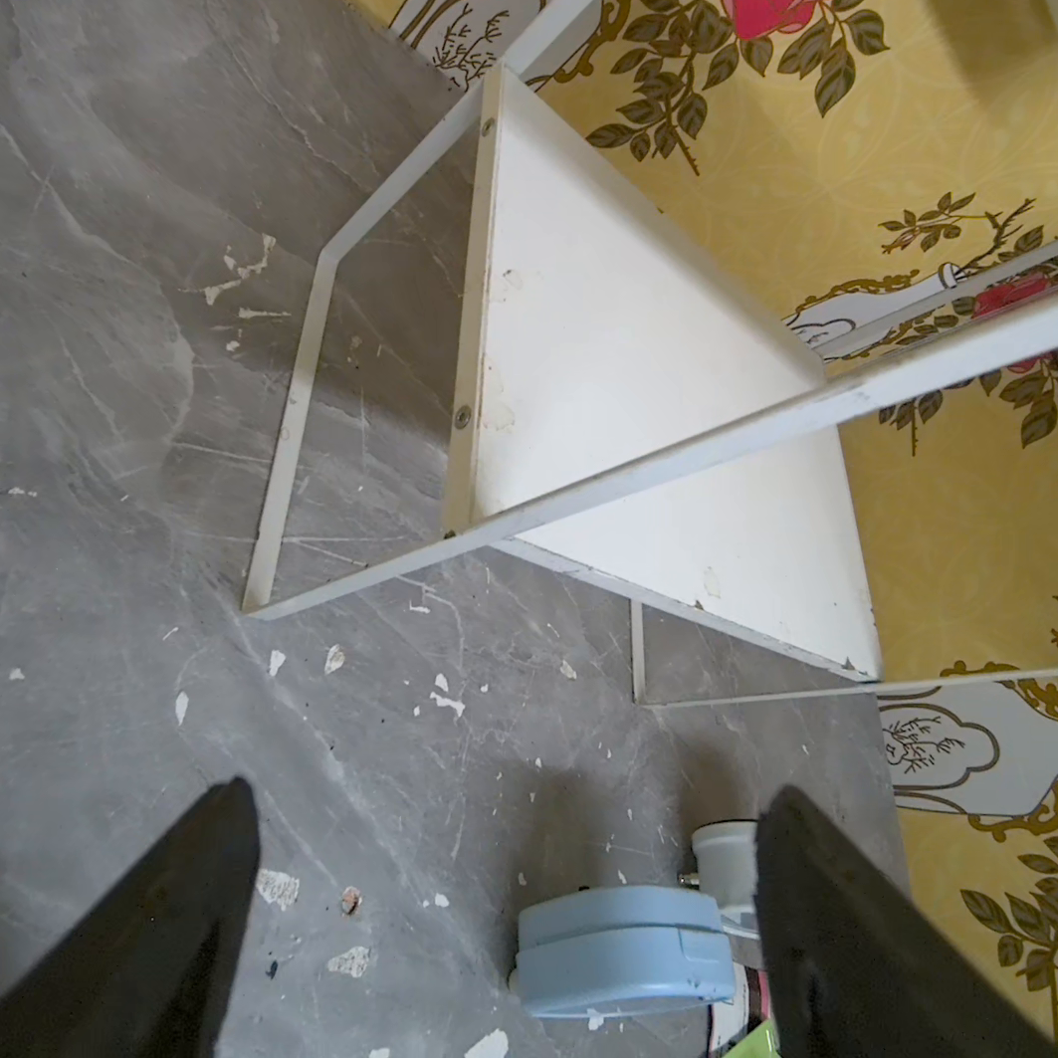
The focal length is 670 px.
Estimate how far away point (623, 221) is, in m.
0.317
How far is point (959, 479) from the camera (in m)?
0.811
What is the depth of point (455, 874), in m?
0.335
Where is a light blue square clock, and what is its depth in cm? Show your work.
Location: (623, 946)
Edges: (515, 970), (726, 932)
Size in pixels = √((726 − 515)² + (970 − 932)²) = 214 px
True size ≈ 10.2 cm
Depth = focal length × true size ÷ size in pixels = 670 × 10.2 ÷ 214 = 31.9 cm
